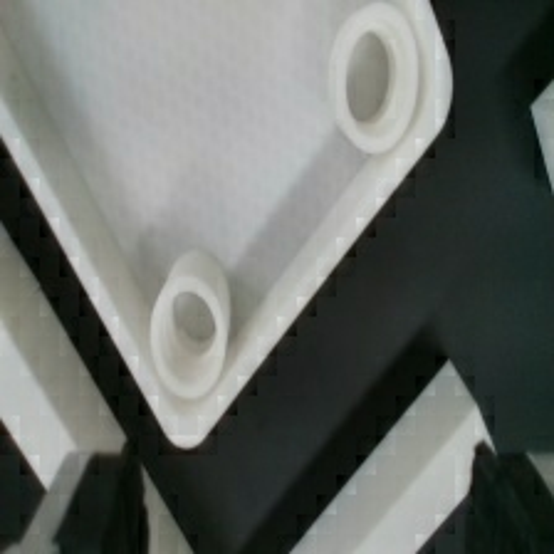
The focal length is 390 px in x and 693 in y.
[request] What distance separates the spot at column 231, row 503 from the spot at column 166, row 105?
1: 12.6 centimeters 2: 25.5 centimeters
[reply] 1
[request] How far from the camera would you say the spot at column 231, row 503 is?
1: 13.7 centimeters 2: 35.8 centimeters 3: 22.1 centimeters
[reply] 3
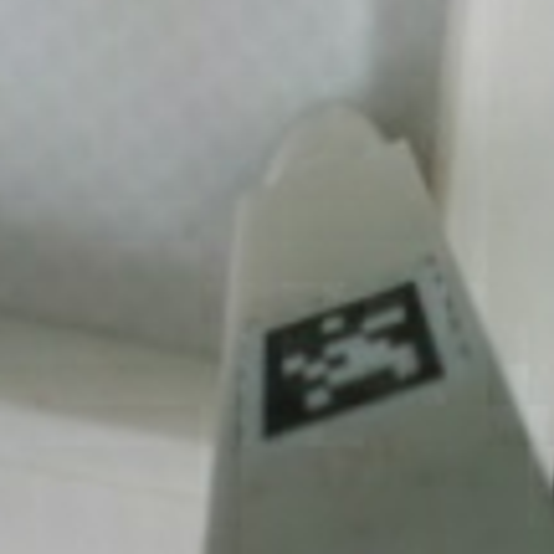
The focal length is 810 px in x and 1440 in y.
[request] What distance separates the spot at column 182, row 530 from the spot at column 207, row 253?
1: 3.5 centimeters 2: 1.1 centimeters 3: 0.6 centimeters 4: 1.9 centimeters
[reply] 1
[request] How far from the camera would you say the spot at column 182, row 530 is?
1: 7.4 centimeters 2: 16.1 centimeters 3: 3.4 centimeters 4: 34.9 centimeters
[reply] 2
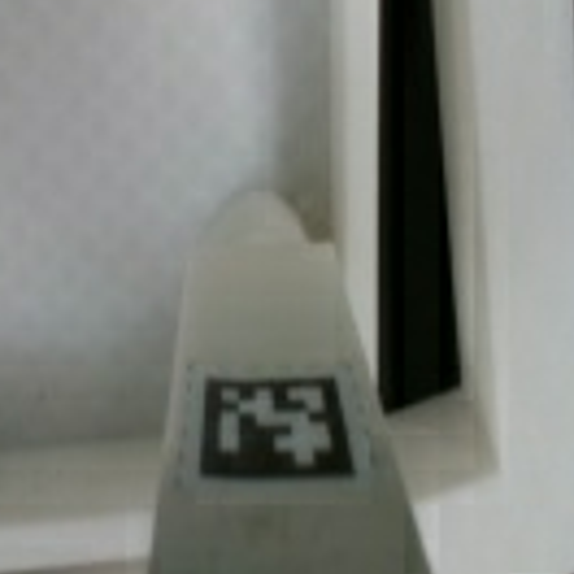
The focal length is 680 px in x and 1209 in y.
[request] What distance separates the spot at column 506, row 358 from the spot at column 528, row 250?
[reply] 1.4 centimeters
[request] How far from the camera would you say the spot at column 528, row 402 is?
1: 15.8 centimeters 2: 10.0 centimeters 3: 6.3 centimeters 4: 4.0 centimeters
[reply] 1
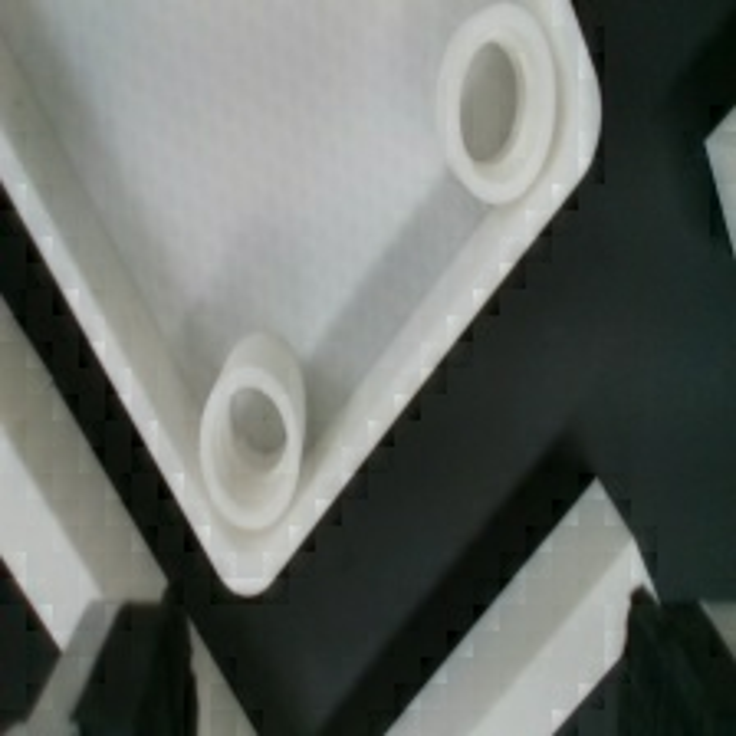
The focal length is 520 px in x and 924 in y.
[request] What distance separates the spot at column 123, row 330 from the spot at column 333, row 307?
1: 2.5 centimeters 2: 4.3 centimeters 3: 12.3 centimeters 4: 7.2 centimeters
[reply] 4
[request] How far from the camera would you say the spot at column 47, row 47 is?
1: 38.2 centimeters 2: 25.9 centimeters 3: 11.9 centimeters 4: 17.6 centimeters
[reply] 4
